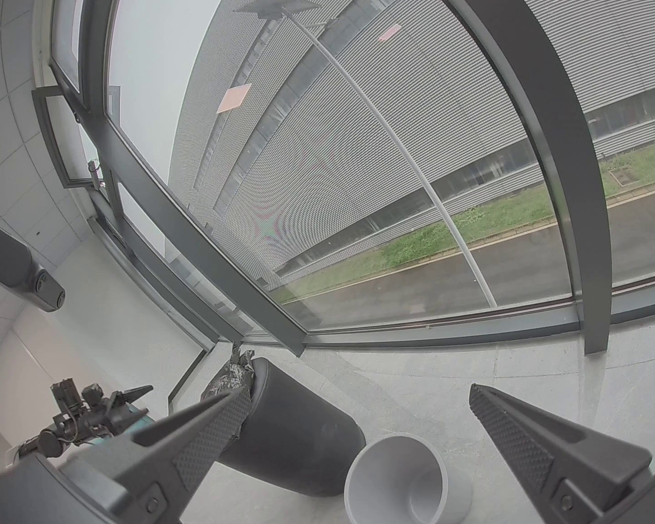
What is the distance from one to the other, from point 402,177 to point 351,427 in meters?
0.74

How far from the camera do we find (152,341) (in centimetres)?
309.8

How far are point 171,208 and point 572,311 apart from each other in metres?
1.72

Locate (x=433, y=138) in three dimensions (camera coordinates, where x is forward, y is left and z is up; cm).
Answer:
(42.8, -21.5, 26.2)

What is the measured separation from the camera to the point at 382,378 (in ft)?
2.72

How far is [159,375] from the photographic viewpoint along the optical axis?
2956 millimetres

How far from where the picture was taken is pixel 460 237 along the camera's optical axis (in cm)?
53.6

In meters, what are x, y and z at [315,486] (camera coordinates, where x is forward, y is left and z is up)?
(0.514, 0.054, -0.643)

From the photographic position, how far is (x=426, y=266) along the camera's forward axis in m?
0.66

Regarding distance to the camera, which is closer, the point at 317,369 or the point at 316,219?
the point at 316,219

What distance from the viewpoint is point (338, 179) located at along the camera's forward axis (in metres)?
0.62

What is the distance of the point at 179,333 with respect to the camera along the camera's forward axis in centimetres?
345.6

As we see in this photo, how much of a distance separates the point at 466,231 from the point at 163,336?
4217 millimetres

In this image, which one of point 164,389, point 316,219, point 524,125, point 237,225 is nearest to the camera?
point 524,125

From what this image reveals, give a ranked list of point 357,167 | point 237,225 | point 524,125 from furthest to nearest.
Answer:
point 237,225
point 357,167
point 524,125

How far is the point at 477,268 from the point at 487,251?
0.214 ft

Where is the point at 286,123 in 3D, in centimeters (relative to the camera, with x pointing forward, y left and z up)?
(58.7, 11.8, 37.4)

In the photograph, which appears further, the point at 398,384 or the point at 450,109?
the point at 398,384

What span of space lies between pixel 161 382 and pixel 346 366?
3481 mm

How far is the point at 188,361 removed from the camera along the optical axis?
3358 millimetres

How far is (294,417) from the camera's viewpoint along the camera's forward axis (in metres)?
0.52

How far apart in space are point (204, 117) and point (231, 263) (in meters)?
0.77

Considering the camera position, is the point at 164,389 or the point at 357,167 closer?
the point at 357,167
